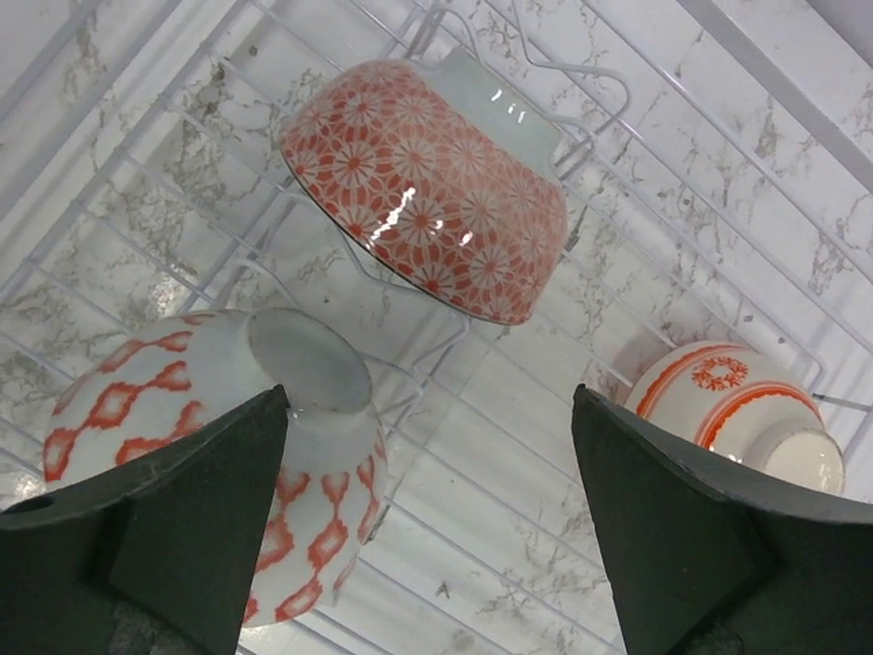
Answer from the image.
### How far should the jaws open to grab the red-and-white patterned bowl @ (x=423, y=160)? Write numbers in words.
Nine centimetres.

### Give me the range from the camera to the dish rack @ (x=153, y=205). Write numbers in words.
Twenty-five centimetres.

### depth from camera for the red-and-white patterned bowl @ (x=423, y=160)
Write numbers in words.
Fifteen centimetres.

